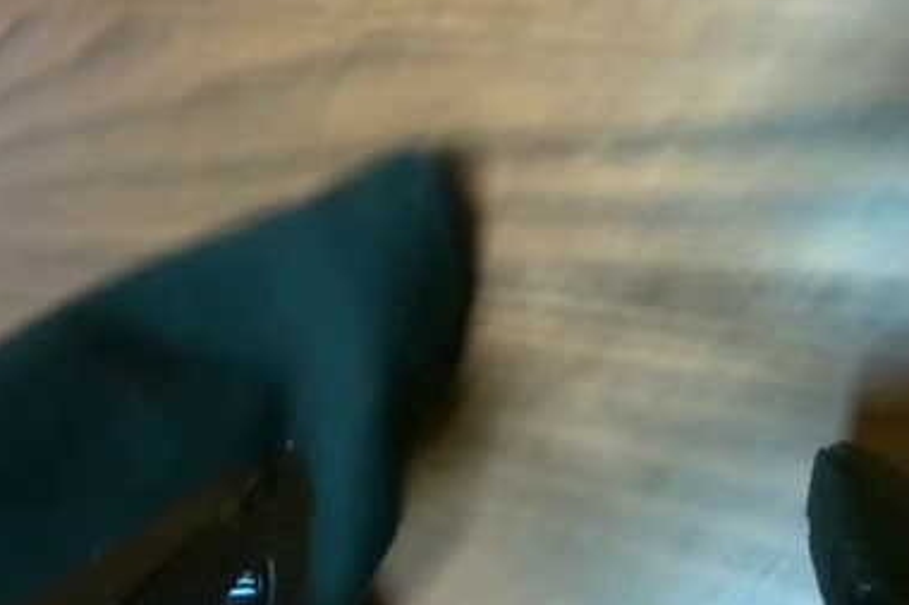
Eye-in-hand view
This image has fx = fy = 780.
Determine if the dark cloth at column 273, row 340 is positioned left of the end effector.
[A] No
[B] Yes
B
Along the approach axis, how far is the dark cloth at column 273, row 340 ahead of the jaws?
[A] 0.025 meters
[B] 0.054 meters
B
